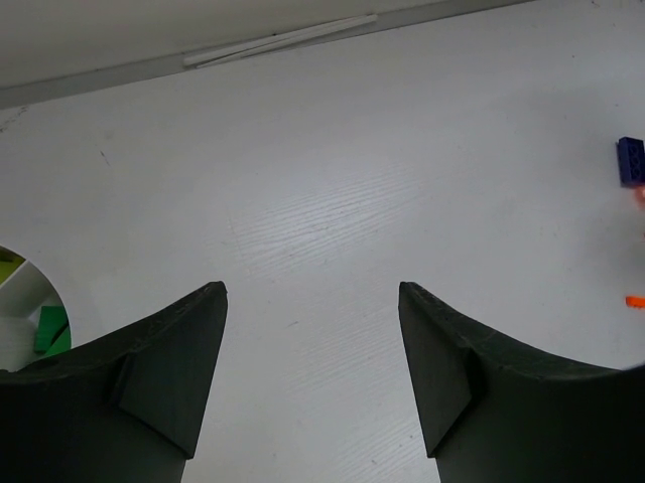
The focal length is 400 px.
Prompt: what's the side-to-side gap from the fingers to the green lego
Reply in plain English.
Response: Probably 190 millimetres to the left.

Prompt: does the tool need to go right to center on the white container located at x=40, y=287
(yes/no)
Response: No

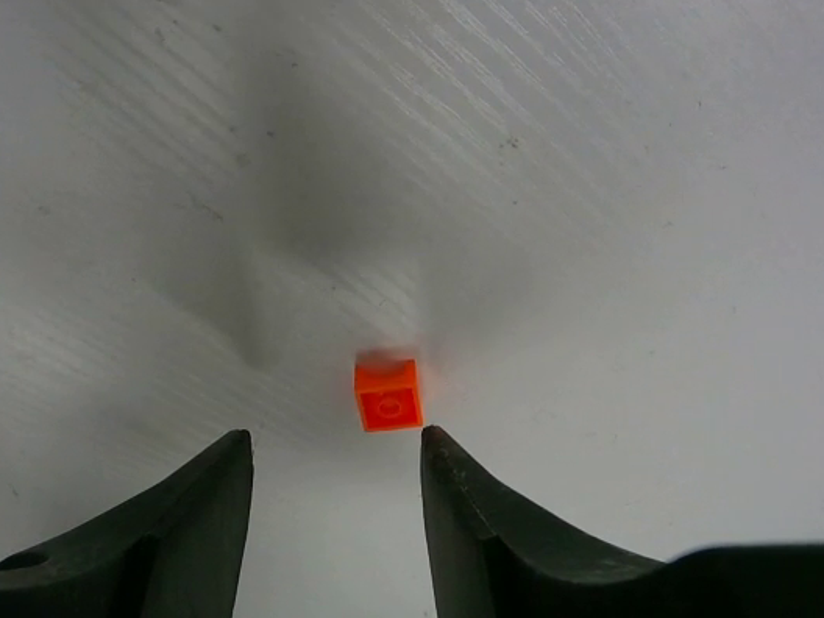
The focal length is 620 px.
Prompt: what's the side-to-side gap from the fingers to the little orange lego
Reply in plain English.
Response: Probably 13 millimetres to the right.

